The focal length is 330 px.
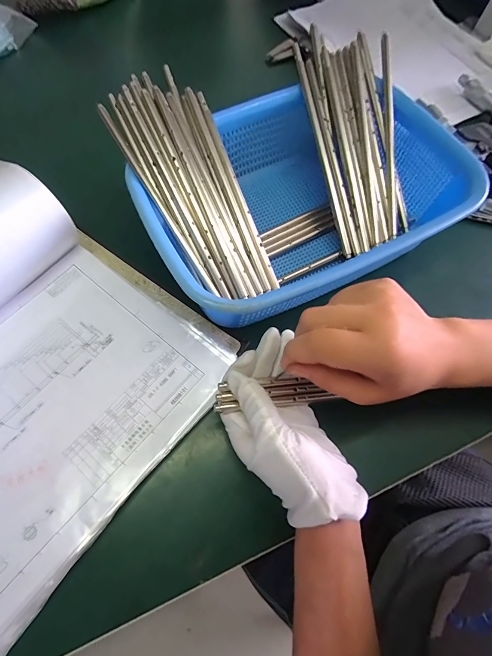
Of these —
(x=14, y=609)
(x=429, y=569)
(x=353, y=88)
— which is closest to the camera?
(x=14, y=609)

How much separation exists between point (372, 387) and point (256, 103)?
305mm

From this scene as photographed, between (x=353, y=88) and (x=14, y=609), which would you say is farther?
(x=353, y=88)

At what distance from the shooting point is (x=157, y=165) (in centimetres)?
29.5

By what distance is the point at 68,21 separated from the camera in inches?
20.67

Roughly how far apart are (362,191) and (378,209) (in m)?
0.02

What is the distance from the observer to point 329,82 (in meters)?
0.35

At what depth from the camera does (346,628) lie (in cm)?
19.9

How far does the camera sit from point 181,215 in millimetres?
298

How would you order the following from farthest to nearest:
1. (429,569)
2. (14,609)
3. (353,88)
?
(353,88) → (429,569) → (14,609)

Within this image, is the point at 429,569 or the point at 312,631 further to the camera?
the point at 429,569

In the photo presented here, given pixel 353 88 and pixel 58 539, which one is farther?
pixel 353 88

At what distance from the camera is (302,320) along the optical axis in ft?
0.71

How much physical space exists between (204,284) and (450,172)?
0.816 feet

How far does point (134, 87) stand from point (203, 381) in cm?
26.8

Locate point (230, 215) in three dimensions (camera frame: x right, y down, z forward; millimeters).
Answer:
(-18, -101, 314)

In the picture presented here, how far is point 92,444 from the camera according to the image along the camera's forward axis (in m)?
0.25

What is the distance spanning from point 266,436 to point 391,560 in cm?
22.2

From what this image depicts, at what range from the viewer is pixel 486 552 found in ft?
0.90

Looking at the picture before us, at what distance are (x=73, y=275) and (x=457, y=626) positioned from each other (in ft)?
1.31

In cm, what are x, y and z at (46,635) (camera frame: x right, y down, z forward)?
(-14.0, 21.5, 19.3)

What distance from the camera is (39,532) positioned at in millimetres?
213

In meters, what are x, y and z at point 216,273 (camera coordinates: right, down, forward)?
(-0.030, -0.046, 0.299)
